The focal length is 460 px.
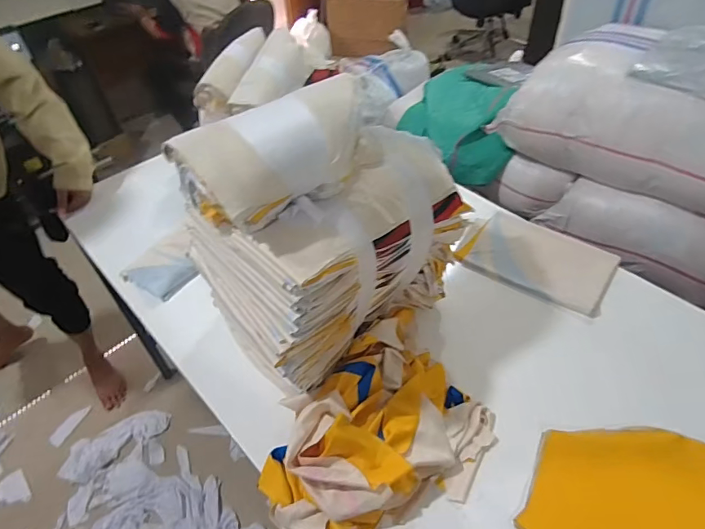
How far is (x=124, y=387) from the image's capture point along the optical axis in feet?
5.926

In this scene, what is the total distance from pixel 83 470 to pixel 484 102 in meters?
1.879

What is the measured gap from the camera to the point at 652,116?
1.160m

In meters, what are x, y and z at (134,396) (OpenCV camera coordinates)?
(-0.852, 0.515, 1.808)

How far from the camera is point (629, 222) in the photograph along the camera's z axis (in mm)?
1252

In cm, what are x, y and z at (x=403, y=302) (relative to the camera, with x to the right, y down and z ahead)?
(9.9, 7.4, 90.2)

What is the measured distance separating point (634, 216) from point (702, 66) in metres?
0.374

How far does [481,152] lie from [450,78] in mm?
459

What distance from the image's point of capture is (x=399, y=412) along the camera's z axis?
0.738m

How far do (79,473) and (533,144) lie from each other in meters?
1.813

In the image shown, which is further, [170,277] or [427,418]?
[170,277]

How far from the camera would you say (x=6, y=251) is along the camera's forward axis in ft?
4.811

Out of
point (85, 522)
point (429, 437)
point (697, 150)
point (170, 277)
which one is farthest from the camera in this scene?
point (85, 522)

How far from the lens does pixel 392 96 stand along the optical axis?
1896 mm

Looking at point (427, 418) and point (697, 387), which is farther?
point (697, 387)

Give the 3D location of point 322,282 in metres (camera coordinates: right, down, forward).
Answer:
(-0.039, 0.024, 0.602)

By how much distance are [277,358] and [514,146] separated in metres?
1.083

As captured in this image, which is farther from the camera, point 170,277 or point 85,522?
point 85,522

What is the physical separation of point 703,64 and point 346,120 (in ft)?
3.206

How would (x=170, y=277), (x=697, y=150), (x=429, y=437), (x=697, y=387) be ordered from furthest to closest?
(x=697, y=150), (x=170, y=277), (x=697, y=387), (x=429, y=437)

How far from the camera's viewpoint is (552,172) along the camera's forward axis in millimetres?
1420

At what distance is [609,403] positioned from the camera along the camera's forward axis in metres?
0.841

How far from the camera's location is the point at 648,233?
4.065ft
